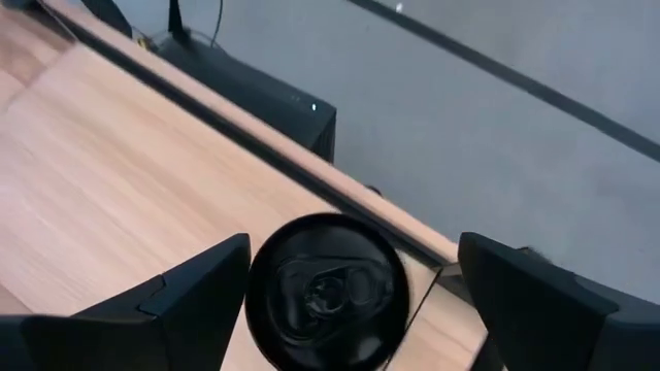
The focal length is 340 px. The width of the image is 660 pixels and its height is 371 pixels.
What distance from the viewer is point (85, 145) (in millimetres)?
297

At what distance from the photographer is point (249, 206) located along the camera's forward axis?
0.282 meters

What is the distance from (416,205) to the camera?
1226mm

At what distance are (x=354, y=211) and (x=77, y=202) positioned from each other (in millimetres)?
235

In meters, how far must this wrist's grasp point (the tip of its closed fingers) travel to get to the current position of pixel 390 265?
0.015

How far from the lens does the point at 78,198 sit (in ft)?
0.929

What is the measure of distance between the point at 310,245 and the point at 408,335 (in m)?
0.220

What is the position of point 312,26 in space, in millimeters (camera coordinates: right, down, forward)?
(-63, -701, 1457)

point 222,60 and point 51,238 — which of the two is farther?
point 222,60

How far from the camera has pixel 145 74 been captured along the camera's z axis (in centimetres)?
34.3

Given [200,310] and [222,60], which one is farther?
[222,60]

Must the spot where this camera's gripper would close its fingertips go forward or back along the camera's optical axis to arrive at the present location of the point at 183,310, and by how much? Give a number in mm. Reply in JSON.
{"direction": "back", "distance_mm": 43}

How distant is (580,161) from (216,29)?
1.579 metres

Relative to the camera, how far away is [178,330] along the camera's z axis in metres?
0.065

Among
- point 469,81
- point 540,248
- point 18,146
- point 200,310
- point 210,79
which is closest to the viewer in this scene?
point 200,310

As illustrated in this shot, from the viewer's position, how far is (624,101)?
1.361 metres

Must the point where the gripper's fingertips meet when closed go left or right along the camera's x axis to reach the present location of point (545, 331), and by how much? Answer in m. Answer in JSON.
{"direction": "right", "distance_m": 0.036}

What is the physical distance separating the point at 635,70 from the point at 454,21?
0.783 metres

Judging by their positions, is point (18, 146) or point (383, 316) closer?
point (383, 316)

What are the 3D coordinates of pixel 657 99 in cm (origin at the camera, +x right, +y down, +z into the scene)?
(135.1, -35.8, 136.4)

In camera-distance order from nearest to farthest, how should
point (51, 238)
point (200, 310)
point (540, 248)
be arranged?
point (200, 310) < point (51, 238) < point (540, 248)

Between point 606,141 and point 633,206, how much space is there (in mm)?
265

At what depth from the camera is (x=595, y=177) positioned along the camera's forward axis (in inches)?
49.64

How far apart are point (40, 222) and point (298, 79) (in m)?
1.200

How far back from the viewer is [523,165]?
1.273 meters

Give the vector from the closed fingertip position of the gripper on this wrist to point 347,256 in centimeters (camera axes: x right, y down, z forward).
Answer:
(-0.4, 0.6, 0.7)

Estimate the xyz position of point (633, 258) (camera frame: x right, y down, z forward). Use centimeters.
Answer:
(108.3, 25.2, 117.6)
